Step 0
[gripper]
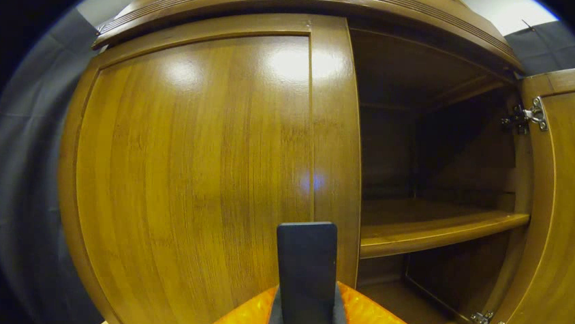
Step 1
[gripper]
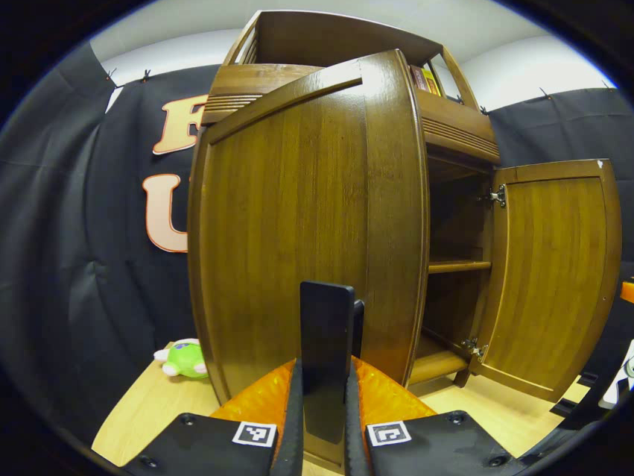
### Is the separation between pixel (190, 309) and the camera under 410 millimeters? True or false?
false

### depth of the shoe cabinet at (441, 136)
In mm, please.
345 millimeters

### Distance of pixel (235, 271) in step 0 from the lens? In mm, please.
129 millimeters

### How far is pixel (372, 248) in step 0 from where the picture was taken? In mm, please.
141 millimeters

